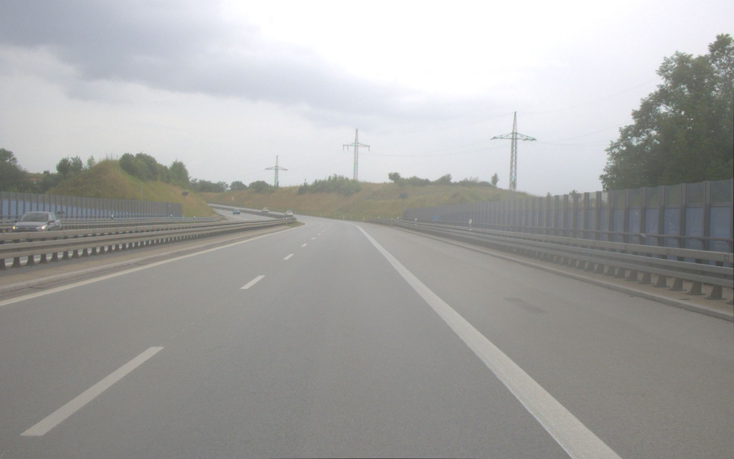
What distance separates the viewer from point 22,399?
1074 cm

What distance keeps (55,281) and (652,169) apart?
23.1 m

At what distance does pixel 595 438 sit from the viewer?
9.00 meters

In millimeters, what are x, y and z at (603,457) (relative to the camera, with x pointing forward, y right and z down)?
(8227, 1500, 1453)

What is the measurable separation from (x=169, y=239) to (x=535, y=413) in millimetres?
43705

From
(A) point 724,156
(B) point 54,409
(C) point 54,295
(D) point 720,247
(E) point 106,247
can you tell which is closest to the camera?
(B) point 54,409

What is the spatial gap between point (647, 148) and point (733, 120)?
3797mm

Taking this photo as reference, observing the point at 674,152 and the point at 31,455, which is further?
the point at 674,152

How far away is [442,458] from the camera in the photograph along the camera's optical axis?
8085 mm

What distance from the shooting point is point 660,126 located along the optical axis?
4665 centimetres

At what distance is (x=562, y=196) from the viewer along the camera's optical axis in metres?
49.5

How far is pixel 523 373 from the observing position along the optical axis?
12.6 m

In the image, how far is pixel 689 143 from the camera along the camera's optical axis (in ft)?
138

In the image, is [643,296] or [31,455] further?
[643,296]

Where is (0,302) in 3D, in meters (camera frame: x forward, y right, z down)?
(21.40, -5.94, 1.26)

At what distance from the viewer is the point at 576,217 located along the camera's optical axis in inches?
1788

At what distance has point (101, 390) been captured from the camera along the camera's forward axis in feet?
36.5

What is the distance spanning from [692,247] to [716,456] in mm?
21883

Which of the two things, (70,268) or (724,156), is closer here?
(70,268)

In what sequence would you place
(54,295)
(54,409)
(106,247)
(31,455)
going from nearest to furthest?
(31,455) < (54,409) < (54,295) < (106,247)

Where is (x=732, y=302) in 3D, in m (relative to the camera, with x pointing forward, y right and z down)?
(22.07, 6.20, 1.30)

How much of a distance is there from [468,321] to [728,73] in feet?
97.8

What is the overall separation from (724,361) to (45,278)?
672 inches
